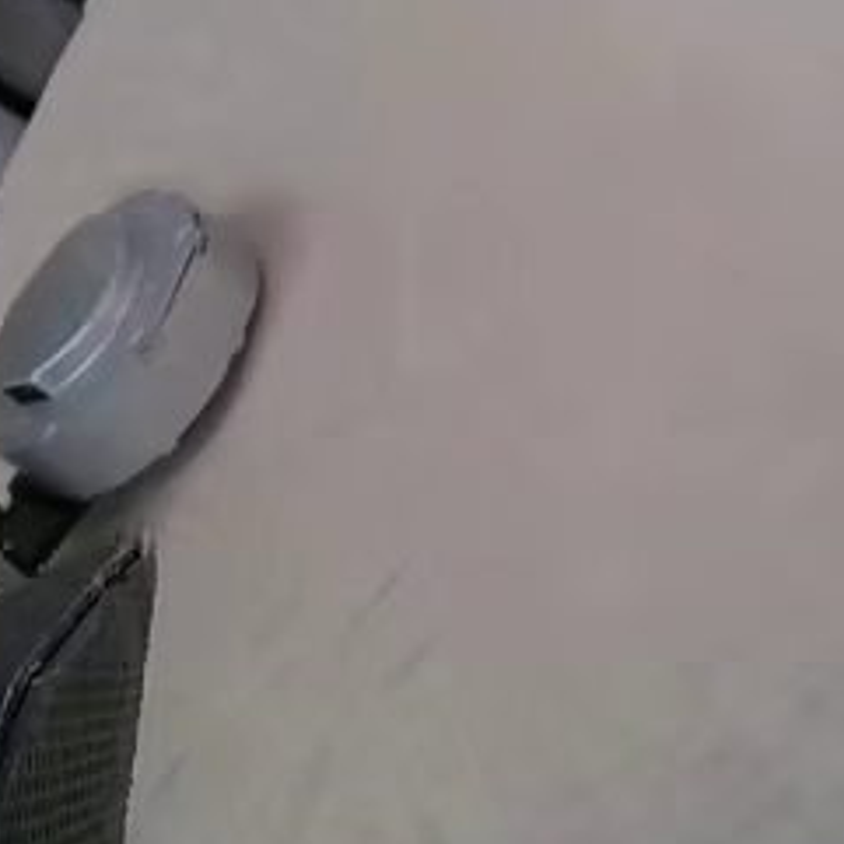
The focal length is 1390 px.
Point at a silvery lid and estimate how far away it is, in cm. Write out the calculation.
Location: (127, 337)
Edges: (22, 477), (210, 215)
Apparent size = √((210 − 22)² + (477 − 215)²) = 322 px
Real size ≈ 8.4 cm
Distance from the camera = focal length × real size ÷ apparent size = 1390 × 8.4 ÷ 322 = 36.3 cm
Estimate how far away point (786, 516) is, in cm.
19.6
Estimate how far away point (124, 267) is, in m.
0.36
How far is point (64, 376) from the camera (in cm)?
34.5
